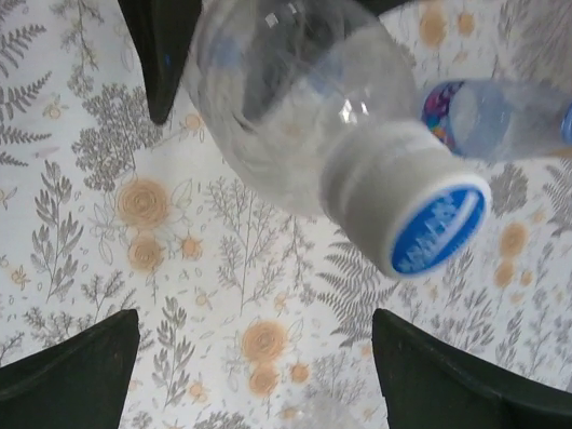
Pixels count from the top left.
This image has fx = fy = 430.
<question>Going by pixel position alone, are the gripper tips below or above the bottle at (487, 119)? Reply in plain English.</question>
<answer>The gripper tips appear below the bottle at (487, 119) in the photo.</answer>
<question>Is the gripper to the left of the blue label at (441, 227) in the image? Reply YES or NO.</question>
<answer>YES</answer>
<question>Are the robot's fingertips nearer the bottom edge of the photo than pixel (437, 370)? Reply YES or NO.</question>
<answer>NO.</answer>
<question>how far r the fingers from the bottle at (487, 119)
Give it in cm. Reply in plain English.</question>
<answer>Straight-line range from the fingertips to the bottle at (487, 119): 27.4 cm.</answer>
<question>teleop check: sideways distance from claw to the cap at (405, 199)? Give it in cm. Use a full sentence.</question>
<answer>I need to move sideways to line up with the cap at (405, 199), and the move is 3.0 cm to the right.</answer>
